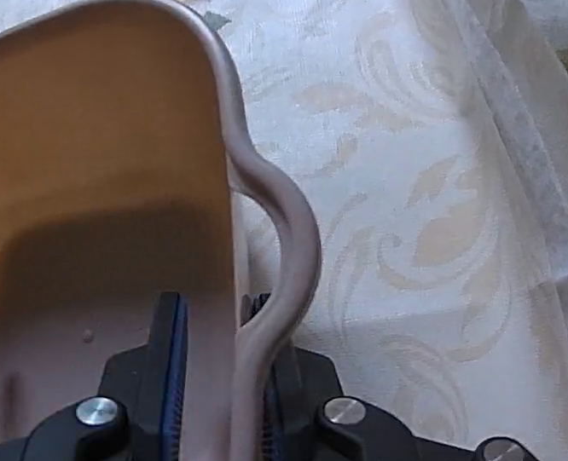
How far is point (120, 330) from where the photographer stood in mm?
152

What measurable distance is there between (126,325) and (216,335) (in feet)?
0.098

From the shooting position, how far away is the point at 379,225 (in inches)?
5.61

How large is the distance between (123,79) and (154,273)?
5.8cm

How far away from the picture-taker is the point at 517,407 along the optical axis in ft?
0.381

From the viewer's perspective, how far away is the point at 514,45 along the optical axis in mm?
102

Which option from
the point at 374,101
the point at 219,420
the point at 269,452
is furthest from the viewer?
the point at 374,101

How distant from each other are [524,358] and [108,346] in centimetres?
11.8

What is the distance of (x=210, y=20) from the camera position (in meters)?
0.186

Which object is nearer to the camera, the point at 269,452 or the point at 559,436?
the point at 269,452

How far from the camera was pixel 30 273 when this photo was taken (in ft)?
0.535

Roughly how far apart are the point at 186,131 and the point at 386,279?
6.7 cm

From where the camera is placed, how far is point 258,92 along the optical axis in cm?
16.8

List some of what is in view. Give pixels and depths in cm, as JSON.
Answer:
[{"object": "basin", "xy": [43, 144], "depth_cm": 15.3}]

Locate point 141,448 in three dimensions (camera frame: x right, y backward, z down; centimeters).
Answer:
(-2.1, -7.3, 3.4)

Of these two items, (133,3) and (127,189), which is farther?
(127,189)

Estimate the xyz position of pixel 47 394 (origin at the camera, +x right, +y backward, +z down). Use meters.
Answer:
(-0.074, -0.151, 0.055)

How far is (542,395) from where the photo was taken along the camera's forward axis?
0.377ft
